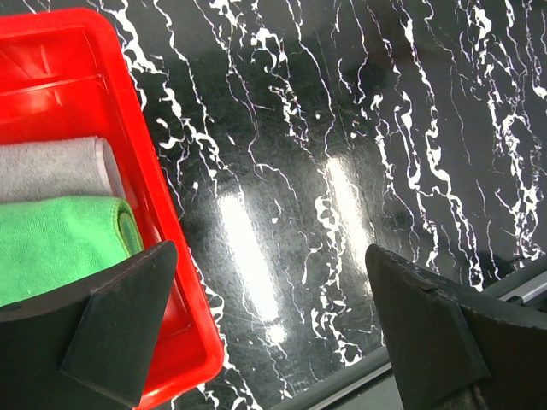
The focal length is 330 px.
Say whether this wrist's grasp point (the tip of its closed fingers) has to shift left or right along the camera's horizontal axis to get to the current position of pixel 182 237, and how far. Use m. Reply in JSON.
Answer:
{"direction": "left", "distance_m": 0.069}

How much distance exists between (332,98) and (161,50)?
0.187 meters

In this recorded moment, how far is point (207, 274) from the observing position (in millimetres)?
339

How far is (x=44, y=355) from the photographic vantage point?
6.5cm

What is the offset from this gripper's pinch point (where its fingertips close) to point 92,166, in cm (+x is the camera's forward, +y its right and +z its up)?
(11.8, -14.5, 5.3)

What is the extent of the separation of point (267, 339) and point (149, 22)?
13.50 inches

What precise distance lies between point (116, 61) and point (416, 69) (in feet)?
1.139

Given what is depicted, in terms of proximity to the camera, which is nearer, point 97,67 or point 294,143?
point 97,67

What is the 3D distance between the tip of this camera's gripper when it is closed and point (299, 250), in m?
0.224

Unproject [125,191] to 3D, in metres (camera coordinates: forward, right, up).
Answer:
(0.307, -0.138, 0.015)

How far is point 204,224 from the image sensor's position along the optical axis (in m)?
0.337

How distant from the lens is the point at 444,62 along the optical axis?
16.80 inches

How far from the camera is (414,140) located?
41.5 centimetres

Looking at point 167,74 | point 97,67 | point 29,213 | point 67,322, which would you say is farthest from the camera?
point 167,74

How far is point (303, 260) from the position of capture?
1.221 feet

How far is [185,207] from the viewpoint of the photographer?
0.330 meters

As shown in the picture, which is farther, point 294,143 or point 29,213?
point 294,143

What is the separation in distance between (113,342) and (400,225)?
0.377m

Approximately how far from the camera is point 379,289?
0.129 m

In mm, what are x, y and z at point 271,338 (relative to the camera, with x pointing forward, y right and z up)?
(362, -4, -142)

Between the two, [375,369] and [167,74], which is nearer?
[167,74]

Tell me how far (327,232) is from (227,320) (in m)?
0.145

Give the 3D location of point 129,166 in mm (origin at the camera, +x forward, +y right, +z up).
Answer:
(306, -134, 38)

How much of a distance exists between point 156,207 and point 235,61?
0.184 meters

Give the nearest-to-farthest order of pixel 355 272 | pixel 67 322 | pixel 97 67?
1. pixel 67 322
2. pixel 97 67
3. pixel 355 272

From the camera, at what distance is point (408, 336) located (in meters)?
0.102

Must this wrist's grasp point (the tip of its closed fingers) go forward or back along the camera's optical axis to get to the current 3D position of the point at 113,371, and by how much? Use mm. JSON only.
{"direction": "back", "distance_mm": 56}
